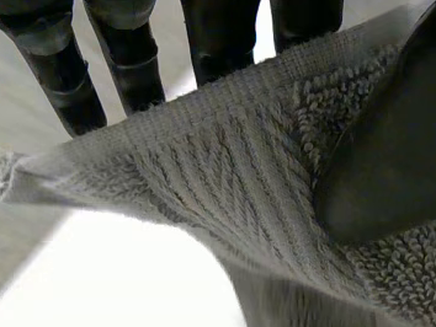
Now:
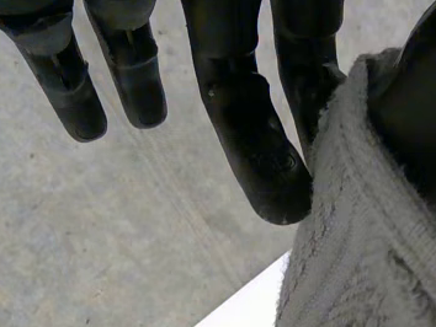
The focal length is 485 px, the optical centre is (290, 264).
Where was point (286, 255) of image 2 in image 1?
[190, 76]
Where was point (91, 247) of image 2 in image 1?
out of view
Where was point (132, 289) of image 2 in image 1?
[31, 138]
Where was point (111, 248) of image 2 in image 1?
out of view
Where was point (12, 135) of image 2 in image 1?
out of view
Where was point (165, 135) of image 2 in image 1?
out of view
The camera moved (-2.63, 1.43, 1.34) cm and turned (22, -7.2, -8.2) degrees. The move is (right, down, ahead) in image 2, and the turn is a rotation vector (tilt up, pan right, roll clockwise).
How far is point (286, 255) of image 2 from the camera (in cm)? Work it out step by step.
Same point in image 1: (190, 76)
Lens distortion: small
Without the rotation = (190, 76) rotated by (-22, 7.2, 8.2) degrees = (270, 265)
Parallax in x = 270 − 286 = -16 px
Pixels from centre = 270 − 290 = -20 px
Depth = (focal length × move right − pixels from centre × move ahead) ÷ parallax = (485 × (-2.63) − (-20) × 1.34) ÷ (-16) = (-1275.55 − (-26.8)) ÷ (-16) = -1248.75 ÷ (-16) = 78.0 cm
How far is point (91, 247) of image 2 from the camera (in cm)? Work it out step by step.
Same point in image 1: out of view, so can't triangulate
Depth ≈ 65.7 cm
